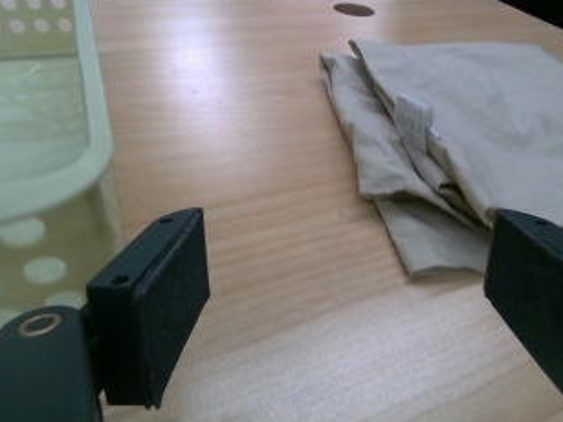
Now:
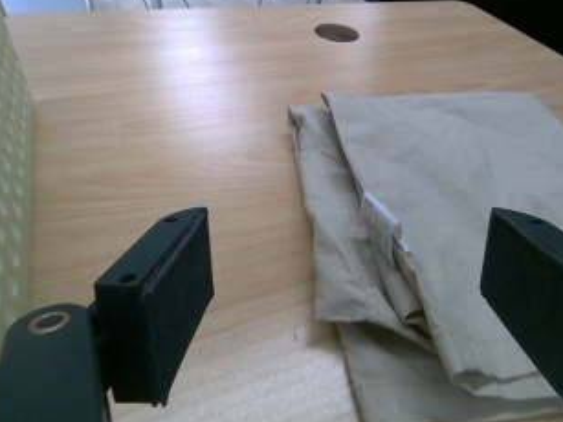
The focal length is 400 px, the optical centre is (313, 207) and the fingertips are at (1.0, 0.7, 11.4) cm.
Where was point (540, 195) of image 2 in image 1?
[549, 115]
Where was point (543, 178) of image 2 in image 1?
[551, 104]
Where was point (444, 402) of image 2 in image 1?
[473, 258]
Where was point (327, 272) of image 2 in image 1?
[368, 158]
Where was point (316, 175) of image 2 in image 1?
[349, 101]
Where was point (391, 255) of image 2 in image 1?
[423, 142]
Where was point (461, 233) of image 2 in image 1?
[480, 142]
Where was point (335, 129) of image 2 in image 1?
[364, 66]
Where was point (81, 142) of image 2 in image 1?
[137, 81]
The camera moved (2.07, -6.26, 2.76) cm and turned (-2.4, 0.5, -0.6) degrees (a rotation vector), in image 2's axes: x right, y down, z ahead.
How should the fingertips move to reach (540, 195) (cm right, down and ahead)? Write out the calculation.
Match in image 1: (549, 115)
Lens distortion: small
Without the rotation = (549, 115) rotated by (2.4, -0.5, 0.6) degrees = (548, 100)
Parallax in y = 100 - 195 = -95 px
Pixels from centre = 100 - 207 = -107 px
Depth = (focal length · move down - pixels from centre · move ahead) / parallax = (400 · (-6.26) - (-107) · 2.76) / (-95) = (-2504 - (-295.32)) / (-95) = -2208.68 / (-95) = 23.2 cm
Right of the camera = (x - centre x) · depth / focal length = (540 - 313) · 23.2 / 400 = 13.2 cm
Down from the camera = (y - centre y) · depth / focal length = (195 - 207) · 23.2 / 400 = -0.7 cm
From the fingertips = (right, down, depth) - fingertips = (13.2, -0.7, 23.2) - (1.0, 0.7, 11.4) = (12.2, -1.4, 11.8) cm
Would closing now pinch that exact spot? no
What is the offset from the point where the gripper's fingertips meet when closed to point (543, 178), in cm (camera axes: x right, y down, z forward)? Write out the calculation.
Match in image 1: (551, 104)
Lens distortion: small
Without the rotation = (551, 104) rotated by (2.4, -0.5, 0.6) degrees = (550, 89)
Parallax in y = 89 - 178 = -89 px
Pixels from centre = 89 - 207 = -118 px
Depth = (focal length · move down - pixels from centre · move ahead) / parallax = (400 · (-6.26) - (-118) · 2.76) / (-89) = (-2504 - (-325.68)) / (-89) = -2178.32 / (-89) = 24.5 cm
Right of the camera ≈ 14.3 cm
Down from the camera ≈ -1.8 cm
From the fingertips = (right, down, depth) - fingertips = (14.3, -1.8, 24.5) - (1.0, 0.7, 11.4) = (13.3, -2.5, 13.1) cm
Would closing now pinch that exact spot? no
